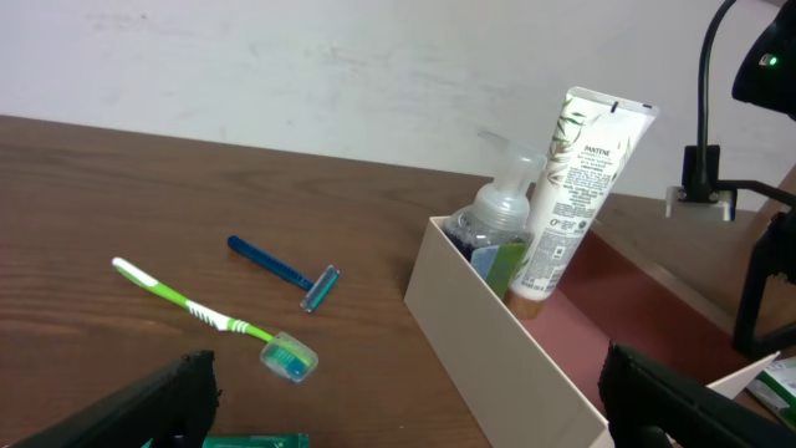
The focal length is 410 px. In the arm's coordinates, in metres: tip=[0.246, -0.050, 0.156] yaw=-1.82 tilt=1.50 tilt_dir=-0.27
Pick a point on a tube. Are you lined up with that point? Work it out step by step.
Tube: at (603, 122)
Spot straight below the gripper: below the picture
Offset right in the picture ≈ 0.148 m
Offset up in the picture ≈ 0.231 m
Picture right, in the arm's axes = (cos(yaw), sin(yaw)) = (cos(-1.82), sin(-1.82)) = (-0.247, -0.969)
Picture up, in the arm's axes = (-sin(yaw), cos(yaw)) = (0.969, -0.247)
Move = offset right × picture right + offset up × picture up = 0.148 × (-0.247, -0.969) + 0.231 × (0.969, -0.247) = (0.187, -0.200) m
Target = tip + move = (0.246, -0.050) + (0.187, -0.200) = (0.433, -0.250) m
Length of the move = √(0.187² + (-0.200)²) = 0.274 m
Lined up (within 0.02 m)? 0.274 ≥ 0.02, so no
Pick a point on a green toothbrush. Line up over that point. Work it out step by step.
Green toothbrush: at (289, 356)
Spot straight below the gripper: below the picture
Offset right in the picture ≈ -0.039 m
Offset up in the picture ≈ 0.137 m
Picture right, in the arm's axes = (cos(yaw), sin(yaw)) = (cos(-1.82), sin(-1.82)) = (-0.247, -0.969)
Picture up, in the arm's axes = (-sin(yaw), cos(yaw)) = (0.969, -0.247)
Move = offset right × picture right + offset up × picture up = -0.039 × (-0.247, -0.969) + 0.137 × (0.969, -0.247) = (0.142, 0.004) m
Target = tip + move = (0.246, -0.050) + (0.142, 0.004) = (0.388, -0.046) m
Length of the move = √(0.142² + 0.004²) = 0.142 m
Lined up to begin with (within 0.02 m)? 0.142 ≥ 0.02, so no
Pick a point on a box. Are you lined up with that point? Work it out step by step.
Box: at (524, 366)
Spot straight below the gripper: below the picture
Offset right in the picture ≈ 0.101 m
Offset up in the picture ≈ 0.100 m
Picture right, in the arm's axes = (cos(yaw), sin(yaw)) = (cos(-1.82), sin(-1.82)) = (-0.247, -0.969)
Picture up, in the arm's axes = (-sin(yaw), cos(yaw)) = (0.969, -0.247)
Move = offset right × picture right + offset up × picture up = 0.101 × (-0.247, -0.969) + 0.100 × (0.969, -0.247) = (0.072, -0.123) m
Target = tip + move = (0.246, -0.050) + (0.072, -0.123) = (0.318, -0.173) m
Length of the move = √(0.072² + (-0.123)²) = 0.143 m
Lined up (within 0.02 m)? 0.143 ≥ 0.02, so no
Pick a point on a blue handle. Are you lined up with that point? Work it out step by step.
Blue handle: at (239, 244)
Spot straight below the gripper: below the picture
Offset right in the picture ≈ -0.114 m
Offset up in the picture ≈ 0.255 m
Picture right, in the arm's axes = (cos(yaw), sin(yaw)) = (cos(-1.82), sin(-1.82)) = (-0.247, -0.969)
Picture up, in the arm's axes = (-sin(yaw), cos(yaw)) = (0.969, -0.247)
Move = offset right × picture right + offset up × picture up = -0.114 × (-0.247, -0.969) + 0.255 × (0.969, -0.247) = (0.275, 0.047) m
Target = tip + move = (0.246, -0.050) + (0.275, 0.047) = (0.521, -0.003) m
Length of the move = √(0.275² + 0.047²) = 0.279 m
Lined up (within 0.02 m)? 0.279 ≥ 0.02, so no
